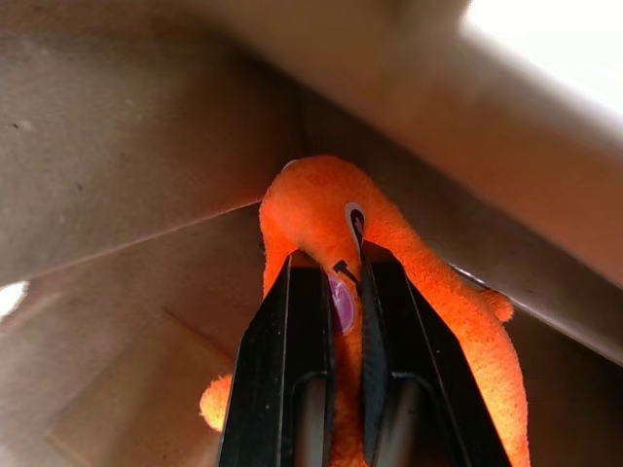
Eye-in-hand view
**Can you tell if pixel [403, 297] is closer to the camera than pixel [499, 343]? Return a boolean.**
True

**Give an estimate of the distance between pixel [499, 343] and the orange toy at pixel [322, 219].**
6 centimetres.

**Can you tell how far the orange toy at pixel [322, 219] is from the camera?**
9 centimetres.

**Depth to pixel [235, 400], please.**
6 centimetres.

